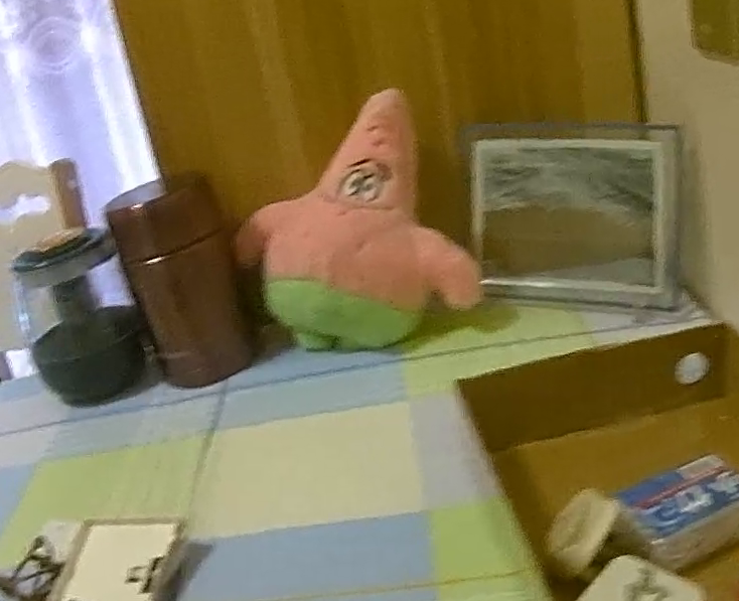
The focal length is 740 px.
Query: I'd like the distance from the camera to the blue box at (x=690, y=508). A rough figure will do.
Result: 38 centimeters
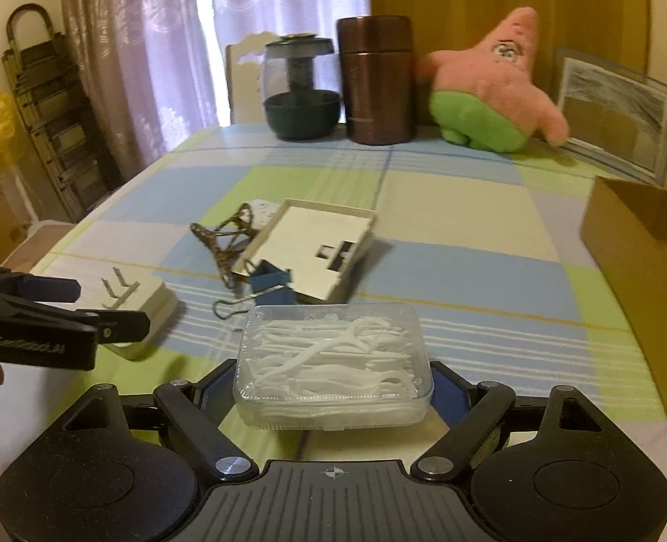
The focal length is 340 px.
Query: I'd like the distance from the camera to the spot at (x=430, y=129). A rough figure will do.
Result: 52 centimeters
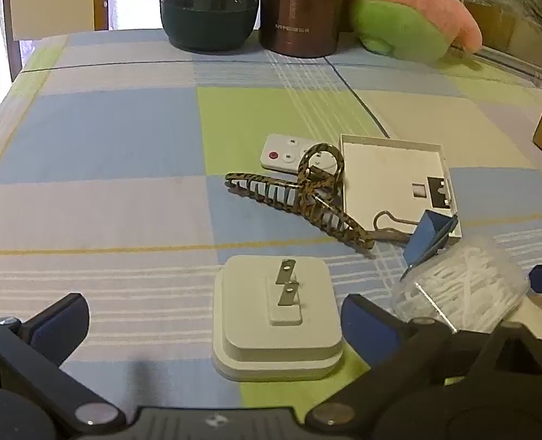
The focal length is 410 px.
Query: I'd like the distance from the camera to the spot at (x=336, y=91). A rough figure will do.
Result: 42 centimeters
